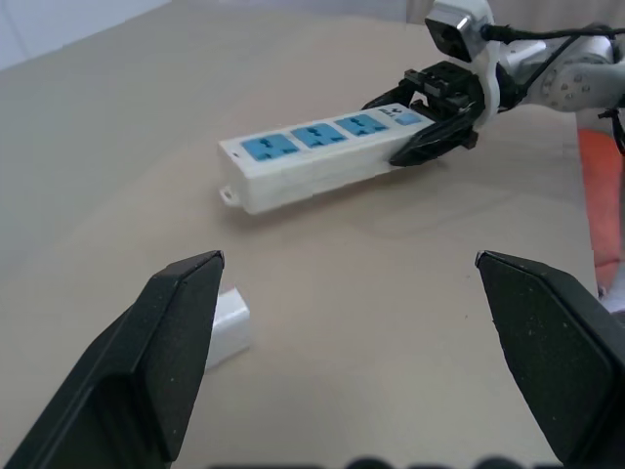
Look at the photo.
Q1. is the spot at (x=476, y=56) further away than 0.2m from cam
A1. yes

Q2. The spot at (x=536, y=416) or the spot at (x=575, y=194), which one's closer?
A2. the spot at (x=536, y=416)

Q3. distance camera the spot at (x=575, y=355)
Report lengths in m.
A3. 0.065m

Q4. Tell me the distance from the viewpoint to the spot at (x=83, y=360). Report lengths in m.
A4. 0.060m

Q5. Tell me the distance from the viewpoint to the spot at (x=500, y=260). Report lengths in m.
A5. 0.091m

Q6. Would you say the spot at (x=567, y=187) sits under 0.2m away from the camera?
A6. no

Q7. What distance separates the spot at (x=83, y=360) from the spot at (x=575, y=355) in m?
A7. 0.081m

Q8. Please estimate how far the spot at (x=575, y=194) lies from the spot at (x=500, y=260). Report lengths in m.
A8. 0.308m

